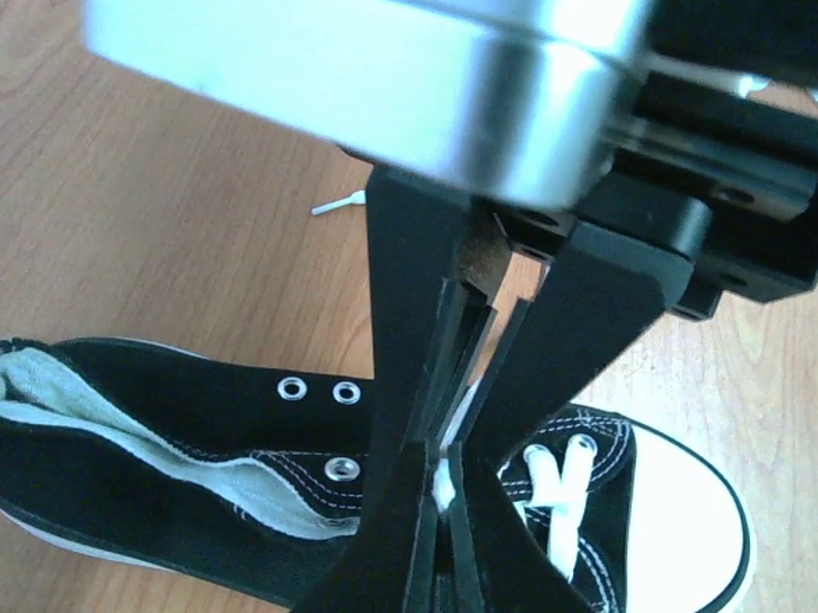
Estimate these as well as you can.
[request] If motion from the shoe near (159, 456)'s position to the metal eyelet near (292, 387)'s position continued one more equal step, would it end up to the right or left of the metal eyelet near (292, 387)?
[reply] right
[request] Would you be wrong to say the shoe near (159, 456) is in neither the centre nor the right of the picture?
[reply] no
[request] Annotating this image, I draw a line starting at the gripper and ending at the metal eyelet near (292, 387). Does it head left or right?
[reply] left
